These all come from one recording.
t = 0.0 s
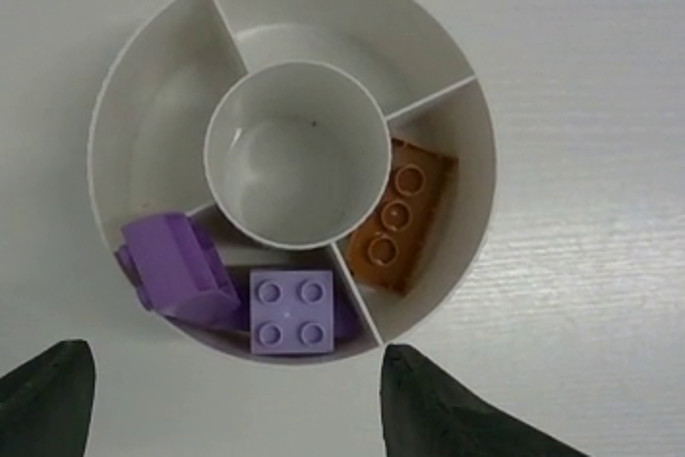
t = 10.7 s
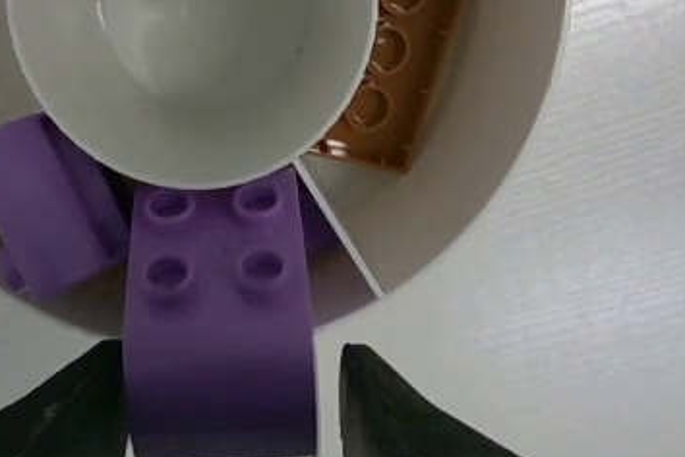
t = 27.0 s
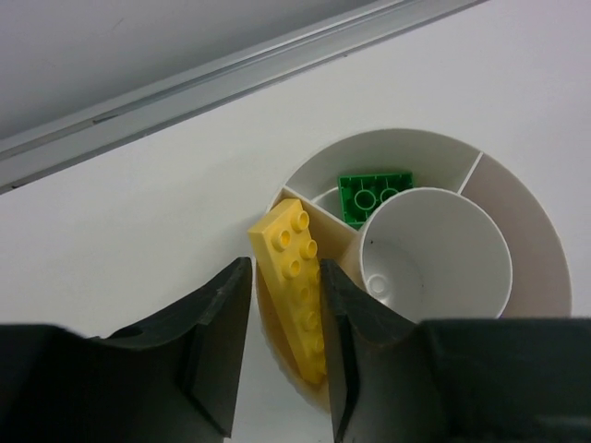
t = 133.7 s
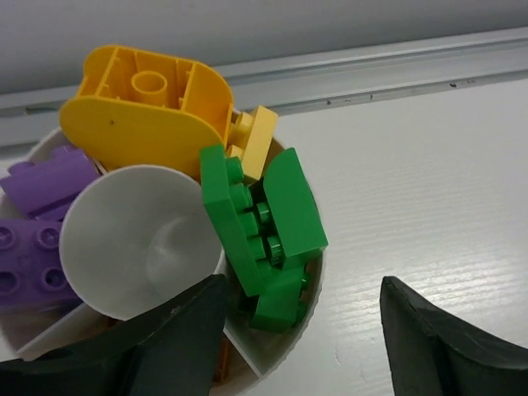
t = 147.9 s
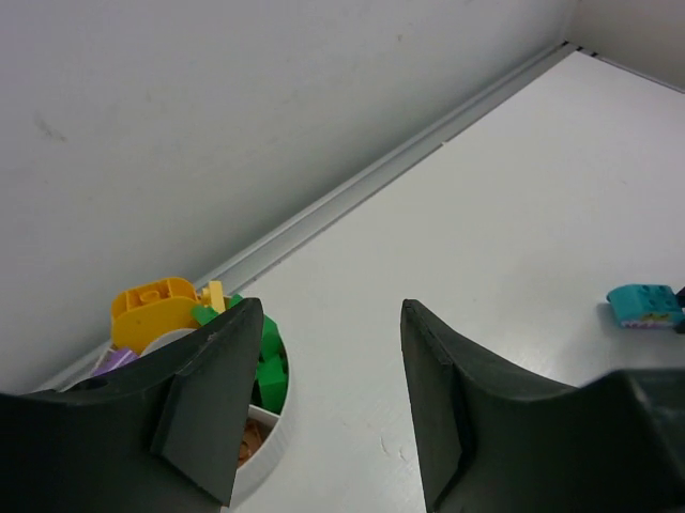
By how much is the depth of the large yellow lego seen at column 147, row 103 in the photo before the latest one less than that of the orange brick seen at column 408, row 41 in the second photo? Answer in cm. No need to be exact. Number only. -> 5
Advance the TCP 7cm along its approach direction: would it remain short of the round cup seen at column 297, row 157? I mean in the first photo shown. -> Yes.
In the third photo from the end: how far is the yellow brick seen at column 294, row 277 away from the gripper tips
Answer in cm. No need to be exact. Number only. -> 1
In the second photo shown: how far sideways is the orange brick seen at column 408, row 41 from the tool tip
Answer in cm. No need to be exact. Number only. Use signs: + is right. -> 4
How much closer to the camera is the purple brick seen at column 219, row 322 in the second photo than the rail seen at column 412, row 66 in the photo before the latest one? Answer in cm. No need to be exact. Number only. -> 19
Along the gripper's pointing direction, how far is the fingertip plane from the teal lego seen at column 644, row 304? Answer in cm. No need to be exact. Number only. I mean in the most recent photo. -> 14
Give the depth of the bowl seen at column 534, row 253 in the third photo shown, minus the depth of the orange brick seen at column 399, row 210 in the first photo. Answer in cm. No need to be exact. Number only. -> -14
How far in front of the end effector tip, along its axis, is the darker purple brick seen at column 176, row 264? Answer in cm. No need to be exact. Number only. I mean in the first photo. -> 8
